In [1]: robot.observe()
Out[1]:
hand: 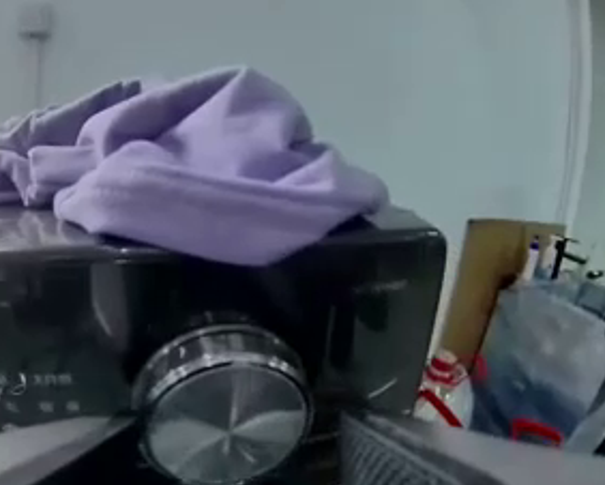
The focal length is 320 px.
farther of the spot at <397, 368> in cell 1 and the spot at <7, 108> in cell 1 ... The spot at <7, 108> in cell 1.
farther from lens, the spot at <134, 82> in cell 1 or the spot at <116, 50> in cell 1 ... The spot at <116, 50> in cell 1.
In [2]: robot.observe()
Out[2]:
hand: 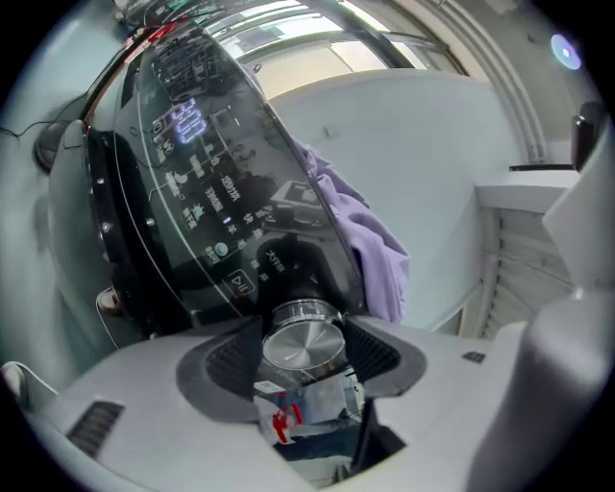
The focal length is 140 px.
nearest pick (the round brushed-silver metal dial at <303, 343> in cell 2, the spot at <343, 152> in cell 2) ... The round brushed-silver metal dial at <303, 343> in cell 2.
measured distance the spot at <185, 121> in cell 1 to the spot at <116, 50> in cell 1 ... 78.1 cm.
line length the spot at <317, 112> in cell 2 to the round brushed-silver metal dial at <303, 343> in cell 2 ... 104.9 cm.
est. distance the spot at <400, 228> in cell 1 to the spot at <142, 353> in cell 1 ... 11.1 cm.
